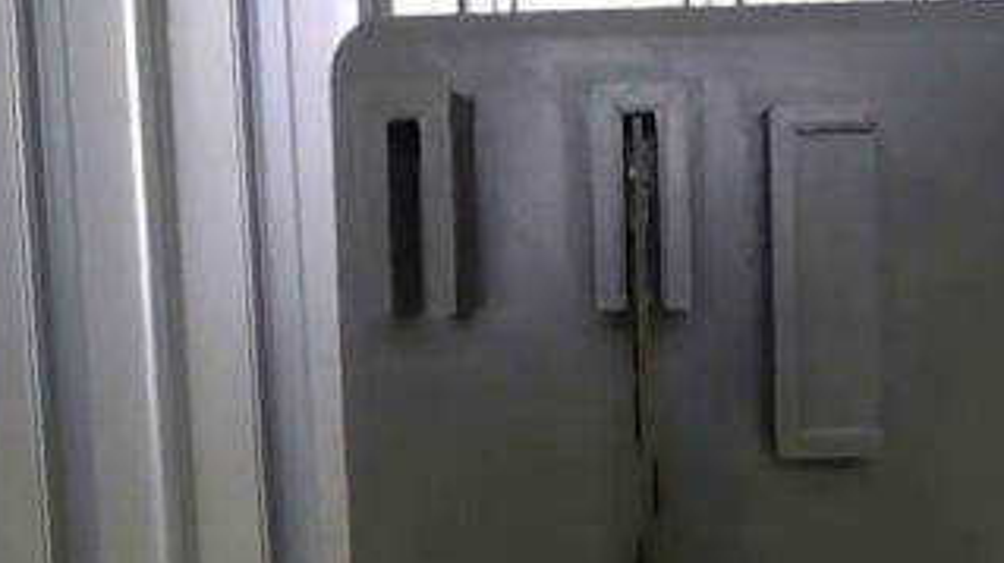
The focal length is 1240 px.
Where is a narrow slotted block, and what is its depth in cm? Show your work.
Position in the image: (829, 240)
Edge pixels: (826, 105), (826, 457)
Size in pixels = 457 - 105 = 352 px
True size ≈ 5.7 cm
Distance from the camera = focal length × true size / size in pixels = 1240 × 5.7 / 352 = 20.1 cm
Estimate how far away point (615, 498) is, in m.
0.213
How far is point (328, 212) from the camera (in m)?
0.218
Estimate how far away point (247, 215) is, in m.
0.220
